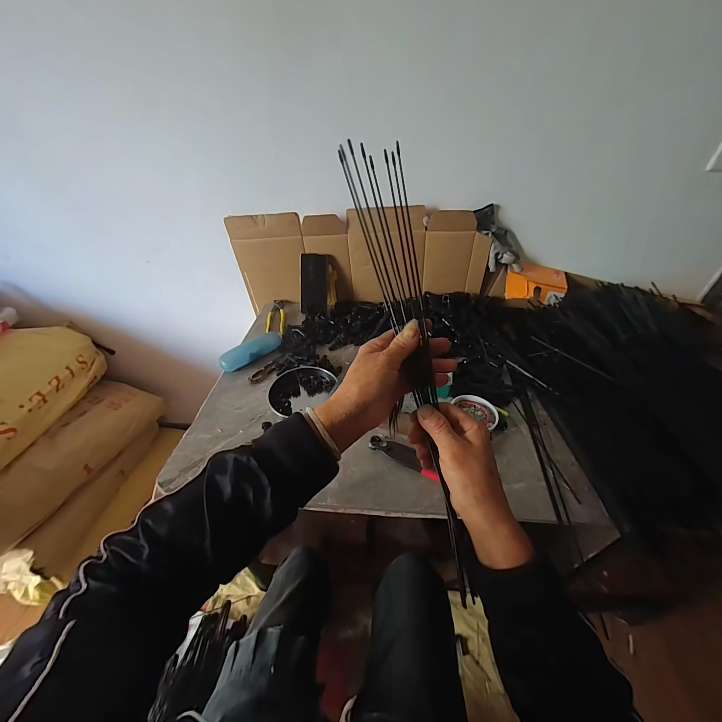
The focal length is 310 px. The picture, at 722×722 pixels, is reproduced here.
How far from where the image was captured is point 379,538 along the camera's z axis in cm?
106.6

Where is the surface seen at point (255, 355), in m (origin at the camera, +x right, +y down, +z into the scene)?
(-0.251, -0.012, 0.727)

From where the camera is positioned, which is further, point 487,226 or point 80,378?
point 80,378

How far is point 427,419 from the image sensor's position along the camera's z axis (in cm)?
32.2

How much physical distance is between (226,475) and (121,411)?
1.16 m

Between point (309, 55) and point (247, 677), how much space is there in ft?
4.62

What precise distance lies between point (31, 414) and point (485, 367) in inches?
48.79

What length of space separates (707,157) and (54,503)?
1.94 m

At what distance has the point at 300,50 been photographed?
85.9cm

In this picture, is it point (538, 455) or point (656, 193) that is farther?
point (656, 193)

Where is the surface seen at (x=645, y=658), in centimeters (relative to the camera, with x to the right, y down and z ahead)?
(89.8, 93.6, 96.4)

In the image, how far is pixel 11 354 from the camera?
89.3cm

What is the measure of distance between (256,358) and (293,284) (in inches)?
11.98

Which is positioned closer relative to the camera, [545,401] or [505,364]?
[545,401]

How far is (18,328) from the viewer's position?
3.489 ft

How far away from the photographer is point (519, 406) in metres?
0.63

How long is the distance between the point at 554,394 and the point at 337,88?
1.05 metres

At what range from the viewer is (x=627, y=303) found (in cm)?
72.4

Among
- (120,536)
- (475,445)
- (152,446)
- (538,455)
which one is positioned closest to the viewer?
(120,536)

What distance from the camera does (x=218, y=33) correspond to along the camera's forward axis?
0.80 m

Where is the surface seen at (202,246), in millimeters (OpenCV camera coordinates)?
(-624, -449, 1201)

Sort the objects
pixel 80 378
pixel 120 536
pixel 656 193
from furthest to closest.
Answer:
pixel 80 378 > pixel 656 193 > pixel 120 536

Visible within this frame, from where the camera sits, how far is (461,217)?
0.75 m
